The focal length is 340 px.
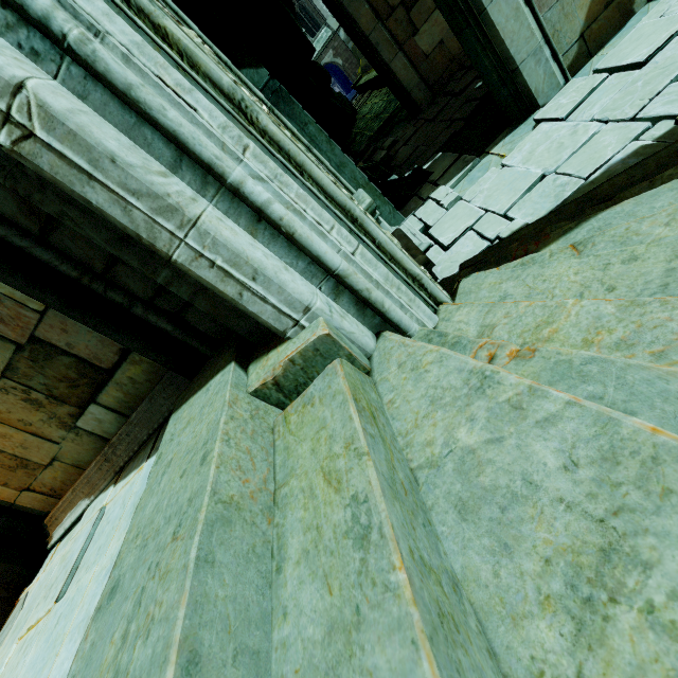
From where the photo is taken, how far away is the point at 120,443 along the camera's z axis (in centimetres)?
354

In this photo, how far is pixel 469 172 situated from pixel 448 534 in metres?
6.55

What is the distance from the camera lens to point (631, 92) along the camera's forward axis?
13.0ft

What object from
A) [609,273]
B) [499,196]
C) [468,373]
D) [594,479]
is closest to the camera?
[594,479]

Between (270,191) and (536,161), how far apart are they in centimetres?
451

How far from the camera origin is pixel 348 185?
6.05 meters

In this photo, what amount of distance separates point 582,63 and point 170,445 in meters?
7.58

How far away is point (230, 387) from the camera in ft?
5.91

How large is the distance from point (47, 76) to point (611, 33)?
24.2ft

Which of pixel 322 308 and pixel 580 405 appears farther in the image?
pixel 322 308

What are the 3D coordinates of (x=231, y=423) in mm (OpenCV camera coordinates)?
(-507, 397, 1599)

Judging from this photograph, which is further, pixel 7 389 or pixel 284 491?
pixel 7 389

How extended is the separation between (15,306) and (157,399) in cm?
134

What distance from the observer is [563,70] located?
5.23 meters

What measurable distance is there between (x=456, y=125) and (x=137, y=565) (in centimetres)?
929

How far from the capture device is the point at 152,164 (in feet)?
4.70

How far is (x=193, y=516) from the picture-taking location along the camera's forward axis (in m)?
1.22

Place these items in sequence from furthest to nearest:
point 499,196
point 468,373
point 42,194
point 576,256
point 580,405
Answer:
point 499,196, point 576,256, point 42,194, point 468,373, point 580,405

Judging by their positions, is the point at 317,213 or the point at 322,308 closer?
the point at 322,308

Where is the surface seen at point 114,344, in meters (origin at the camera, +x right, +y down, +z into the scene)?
(-2.04, 0.05, 3.09)

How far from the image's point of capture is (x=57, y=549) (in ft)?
13.1

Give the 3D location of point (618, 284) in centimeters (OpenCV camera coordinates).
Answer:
(148, -29, 179)

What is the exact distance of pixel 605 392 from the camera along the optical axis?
3.79 ft
